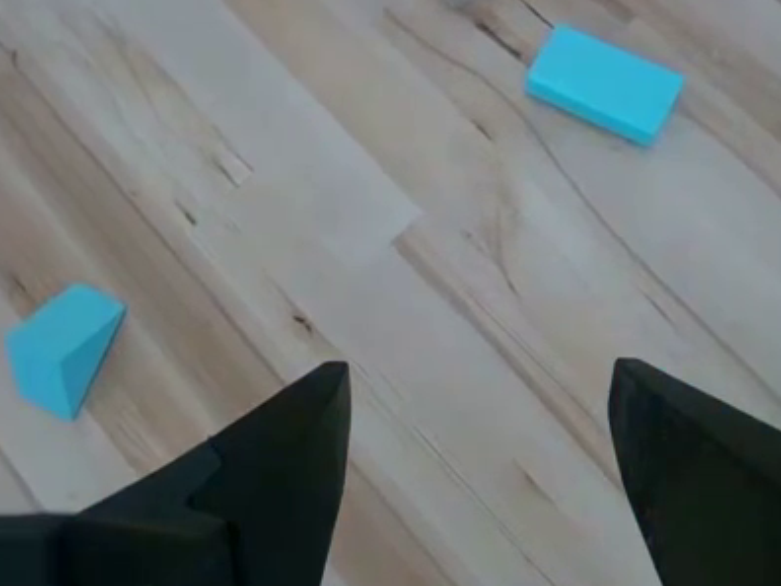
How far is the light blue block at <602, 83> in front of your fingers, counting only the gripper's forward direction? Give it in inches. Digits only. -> 7.4
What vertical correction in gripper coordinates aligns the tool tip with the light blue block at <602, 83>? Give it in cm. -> 3.9 up
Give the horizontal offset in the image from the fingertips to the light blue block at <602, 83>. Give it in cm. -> 6.6 right
